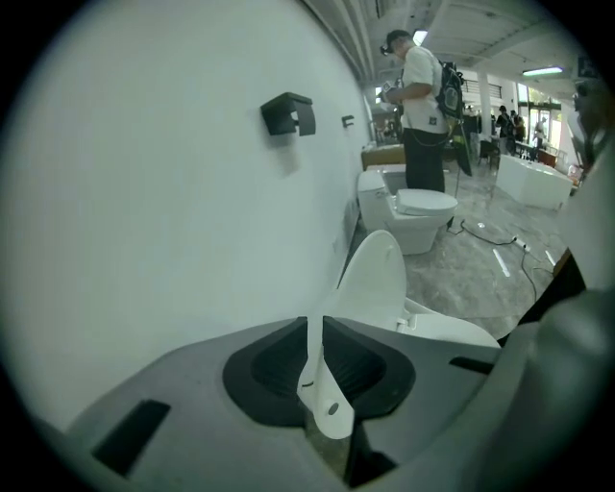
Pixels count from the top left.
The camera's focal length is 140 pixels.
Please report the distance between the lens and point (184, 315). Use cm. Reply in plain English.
The distance from the camera to point (184, 315) is 20.4 cm.
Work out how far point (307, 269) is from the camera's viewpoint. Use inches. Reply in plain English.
The distance from the camera to point (307, 269) is 24.0 in.
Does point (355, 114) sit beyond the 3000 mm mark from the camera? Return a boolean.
false
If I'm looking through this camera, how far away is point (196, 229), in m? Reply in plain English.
Point (196, 229) sits 0.232 m from the camera.
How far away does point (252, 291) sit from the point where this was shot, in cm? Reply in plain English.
Point (252, 291) has a depth from the camera of 35.6 cm.
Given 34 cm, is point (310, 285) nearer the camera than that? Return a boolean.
false
